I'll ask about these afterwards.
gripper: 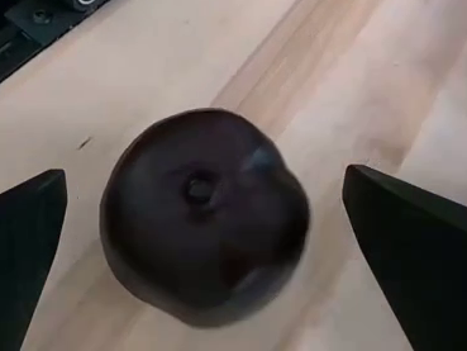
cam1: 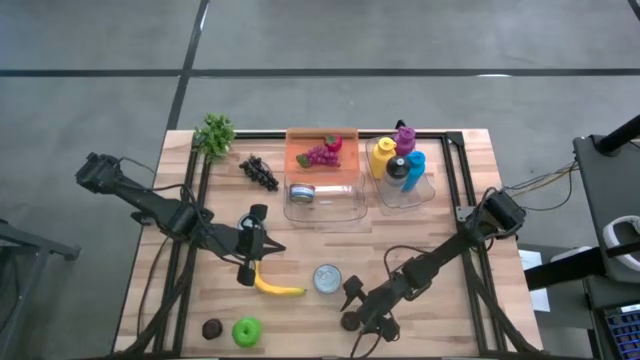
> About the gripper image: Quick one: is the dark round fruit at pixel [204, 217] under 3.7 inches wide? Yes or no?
Yes.
